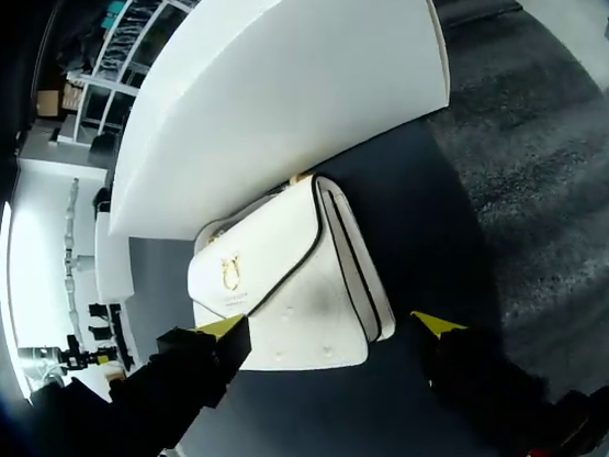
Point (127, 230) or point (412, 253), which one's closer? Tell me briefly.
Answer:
Between point (127, 230) and point (412, 253), the nearer to the camera turns out to be point (412, 253).
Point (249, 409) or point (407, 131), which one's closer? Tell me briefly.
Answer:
Between point (249, 409) and point (407, 131), the nearer to the camera turns out to be point (407, 131).
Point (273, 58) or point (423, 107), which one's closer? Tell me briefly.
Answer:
Between point (273, 58) and point (423, 107), the nearer to the camera turns out to be point (273, 58).
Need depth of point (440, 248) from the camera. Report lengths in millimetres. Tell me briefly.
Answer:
Looking through the camera, point (440, 248) is about 150mm away.
